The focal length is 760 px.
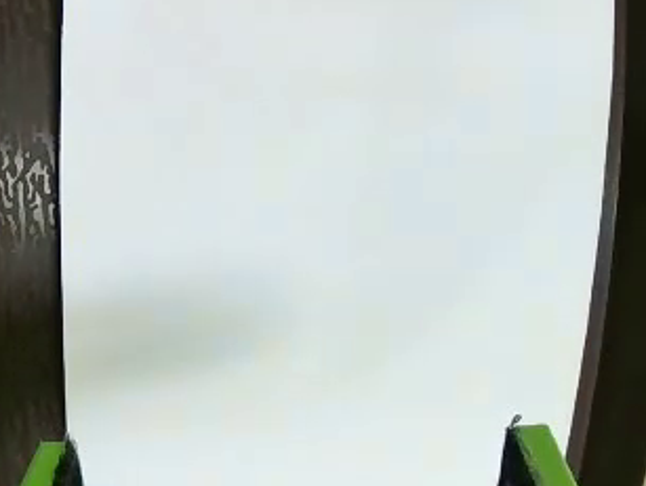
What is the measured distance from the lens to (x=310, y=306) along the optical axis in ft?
0.73

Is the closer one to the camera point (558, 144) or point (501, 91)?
point (501, 91)

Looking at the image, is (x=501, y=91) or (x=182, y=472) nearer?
(x=182, y=472)

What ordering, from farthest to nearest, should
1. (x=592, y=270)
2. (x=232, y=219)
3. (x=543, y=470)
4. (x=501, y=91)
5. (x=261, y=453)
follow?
(x=592, y=270) > (x=501, y=91) > (x=261, y=453) > (x=232, y=219) > (x=543, y=470)

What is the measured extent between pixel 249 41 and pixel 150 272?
0.217 feet

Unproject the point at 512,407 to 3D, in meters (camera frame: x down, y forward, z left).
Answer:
(0.064, 0.290, -0.075)

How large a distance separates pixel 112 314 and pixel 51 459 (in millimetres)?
67

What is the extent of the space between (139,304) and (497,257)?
13.2cm

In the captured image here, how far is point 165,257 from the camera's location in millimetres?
194

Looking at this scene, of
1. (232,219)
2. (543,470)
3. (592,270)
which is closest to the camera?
(543,470)

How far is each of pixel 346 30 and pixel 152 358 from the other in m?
0.11

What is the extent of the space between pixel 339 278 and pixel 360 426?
0.173 ft

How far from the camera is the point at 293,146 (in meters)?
0.21

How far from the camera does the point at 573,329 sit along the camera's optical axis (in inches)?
11.88

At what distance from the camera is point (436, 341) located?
25.7 cm

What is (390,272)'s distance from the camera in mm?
238

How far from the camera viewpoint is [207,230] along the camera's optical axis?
0.654ft

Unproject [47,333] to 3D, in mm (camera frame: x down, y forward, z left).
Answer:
(23, 184, 70)

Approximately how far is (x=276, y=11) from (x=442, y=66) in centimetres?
6.3

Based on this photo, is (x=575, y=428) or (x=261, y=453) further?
(x=575, y=428)

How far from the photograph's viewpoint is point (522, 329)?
0.929 ft

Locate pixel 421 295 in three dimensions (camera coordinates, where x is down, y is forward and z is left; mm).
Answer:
(17, 248, -33)

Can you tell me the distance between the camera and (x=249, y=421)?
0.22m
